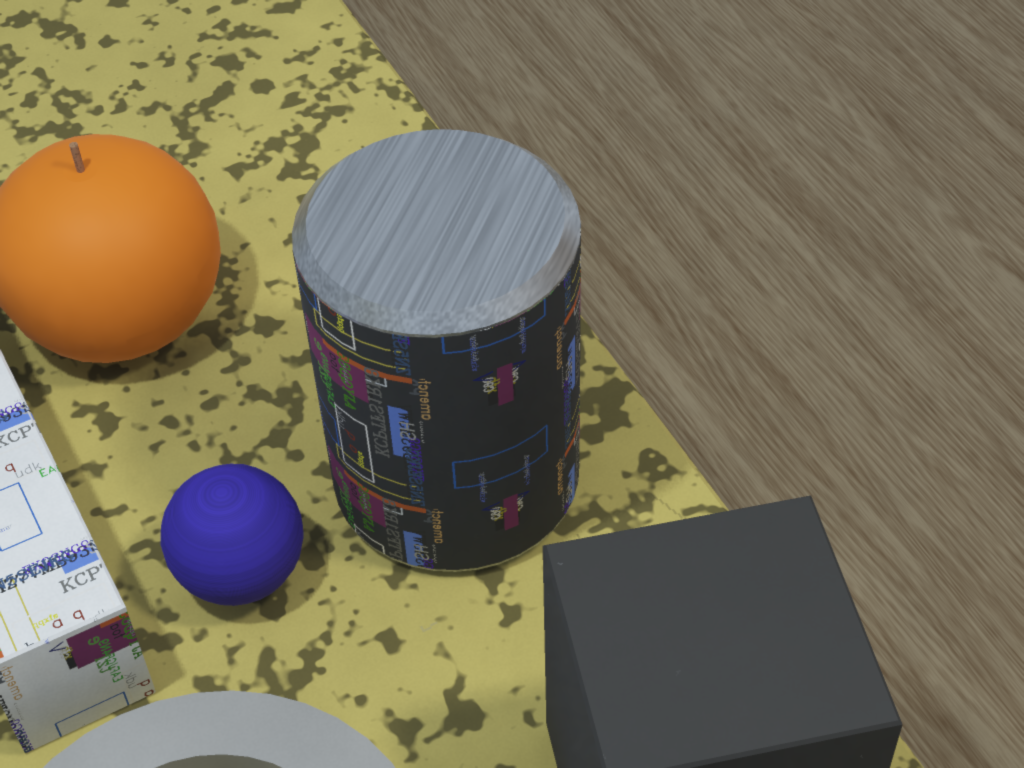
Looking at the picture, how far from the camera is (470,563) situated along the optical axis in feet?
1.626

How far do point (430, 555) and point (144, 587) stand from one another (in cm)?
8.4

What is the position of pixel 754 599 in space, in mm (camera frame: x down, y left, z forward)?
(49, -55, 393)

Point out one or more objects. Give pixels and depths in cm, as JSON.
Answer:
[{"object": "can", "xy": [445, 344], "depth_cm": 42.3}]

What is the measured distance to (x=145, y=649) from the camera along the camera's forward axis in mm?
489

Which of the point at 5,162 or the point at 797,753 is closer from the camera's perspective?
the point at 797,753

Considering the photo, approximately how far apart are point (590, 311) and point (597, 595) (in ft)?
3.484

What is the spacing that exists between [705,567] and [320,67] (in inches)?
12.65

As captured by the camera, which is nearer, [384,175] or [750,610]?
[750,610]

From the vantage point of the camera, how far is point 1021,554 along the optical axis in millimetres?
1282

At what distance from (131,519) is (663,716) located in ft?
0.681

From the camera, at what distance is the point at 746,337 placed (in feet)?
4.682

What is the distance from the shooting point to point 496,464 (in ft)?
1.522

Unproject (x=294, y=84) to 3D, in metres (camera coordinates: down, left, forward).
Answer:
(-0.111, 0.081, 0.646)

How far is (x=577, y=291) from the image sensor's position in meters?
0.450

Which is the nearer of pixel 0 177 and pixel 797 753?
pixel 797 753

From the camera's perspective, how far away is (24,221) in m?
0.514

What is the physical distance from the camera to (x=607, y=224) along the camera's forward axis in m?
1.516
